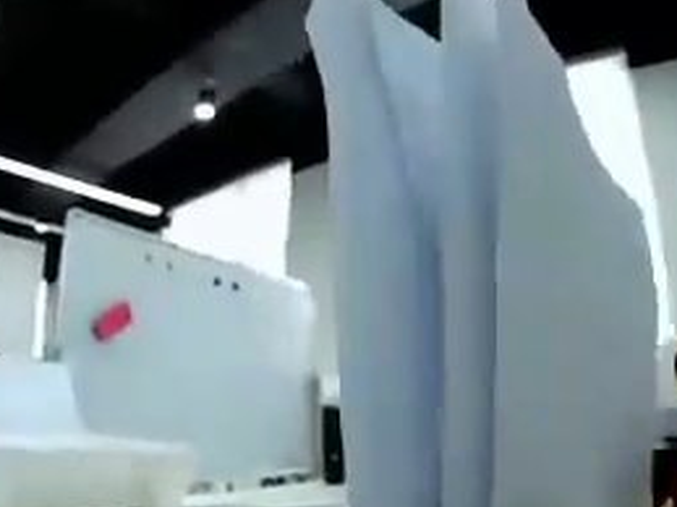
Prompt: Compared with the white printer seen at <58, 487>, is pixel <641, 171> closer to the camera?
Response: Nope

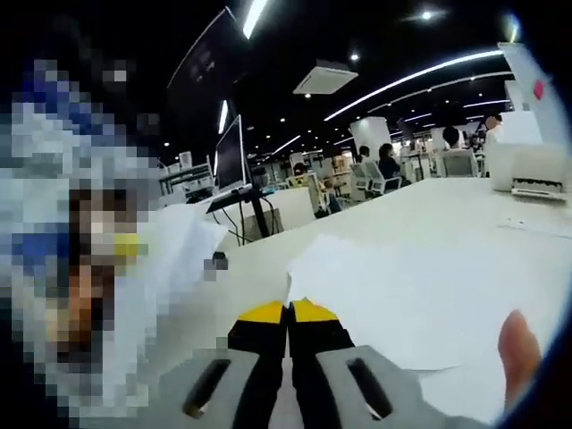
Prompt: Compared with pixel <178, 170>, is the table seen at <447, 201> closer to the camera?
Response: Yep

